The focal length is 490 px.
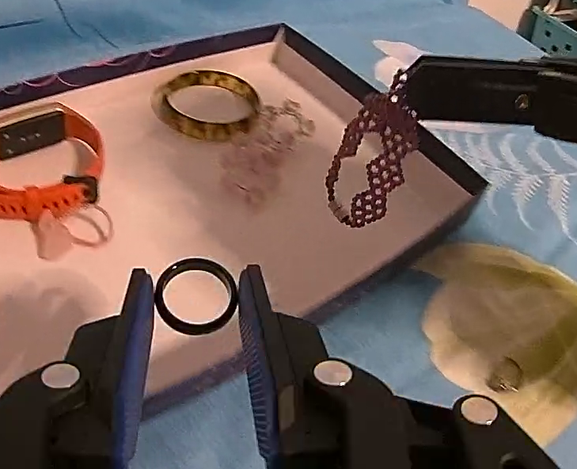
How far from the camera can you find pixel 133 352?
3.54 inches

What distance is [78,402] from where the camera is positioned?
0.243 feet

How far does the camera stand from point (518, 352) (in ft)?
0.73

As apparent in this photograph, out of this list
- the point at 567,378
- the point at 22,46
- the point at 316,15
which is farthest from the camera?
the point at 316,15

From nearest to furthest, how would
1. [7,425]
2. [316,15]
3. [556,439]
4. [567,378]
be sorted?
[7,425] < [556,439] < [567,378] < [316,15]

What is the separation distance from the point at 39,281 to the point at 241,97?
175 millimetres

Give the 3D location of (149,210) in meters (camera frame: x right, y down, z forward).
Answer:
(-0.067, -0.011, 0.228)

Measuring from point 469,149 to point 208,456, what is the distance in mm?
261

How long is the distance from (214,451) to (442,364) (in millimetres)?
109

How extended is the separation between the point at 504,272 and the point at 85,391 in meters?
0.24

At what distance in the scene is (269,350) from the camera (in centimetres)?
9.3

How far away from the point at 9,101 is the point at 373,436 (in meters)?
0.25

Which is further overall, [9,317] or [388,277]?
[388,277]

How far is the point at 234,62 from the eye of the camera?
31.6cm

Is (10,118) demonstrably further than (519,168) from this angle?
No

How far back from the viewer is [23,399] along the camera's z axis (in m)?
0.07

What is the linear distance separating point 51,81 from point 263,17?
230mm

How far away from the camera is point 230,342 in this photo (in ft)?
0.64

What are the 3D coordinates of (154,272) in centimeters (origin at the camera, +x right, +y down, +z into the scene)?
(-5.8, 1.7, 20.8)

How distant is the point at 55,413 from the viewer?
70 millimetres

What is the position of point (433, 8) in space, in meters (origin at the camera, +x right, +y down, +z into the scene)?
(0.177, -0.249, 0.501)

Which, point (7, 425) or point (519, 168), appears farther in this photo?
point (519, 168)

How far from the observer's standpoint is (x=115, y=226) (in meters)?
0.22
